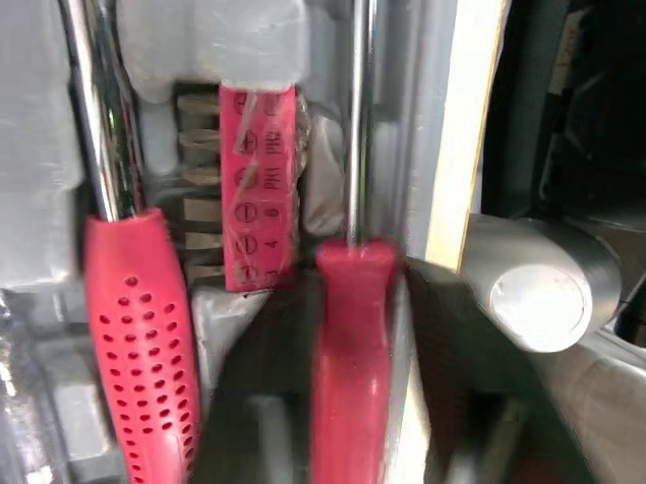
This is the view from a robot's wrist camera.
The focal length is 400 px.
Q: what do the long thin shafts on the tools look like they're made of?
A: shiny metal
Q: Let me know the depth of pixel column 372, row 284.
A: 9.0 centimeters or so.
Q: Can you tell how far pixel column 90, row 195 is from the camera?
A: Looks like 8.4 centimeters.
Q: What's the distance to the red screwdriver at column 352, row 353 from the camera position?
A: About 9.5 centimeters.
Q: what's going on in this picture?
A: a close-up of a tool case holding pinkish-red handled tools and a matching strip of screwdriver bits, with the dark gripper's fingers around one of the handles.
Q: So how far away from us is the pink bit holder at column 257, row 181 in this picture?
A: The depth is 9.1 centimeters.
